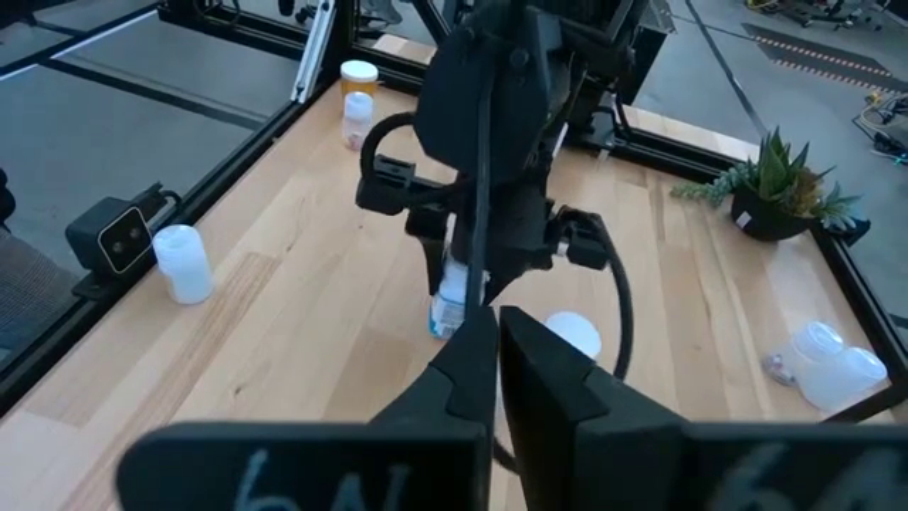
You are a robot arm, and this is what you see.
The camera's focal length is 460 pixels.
Q: Which of the image's two halves, right or left, should you print if you want the white-capped labelled medicine bottle @ <178, 246> out of the print?
A) left
B) right
A: B) right
Q: Trimming the picture strip by strip from its bottom, does the white cap @ <358, 71> survive longer than the white-capped labelled medicine bottle @ <178, 246>?
A) yes
B) no
A: A) yes
Q: Would a robot that believes the white-capped labelled medicine bottle @ <178, 246> is further right than the white cap @ <358, 71> in this view be mistaken?
A) yes
B) no
A: A) yes
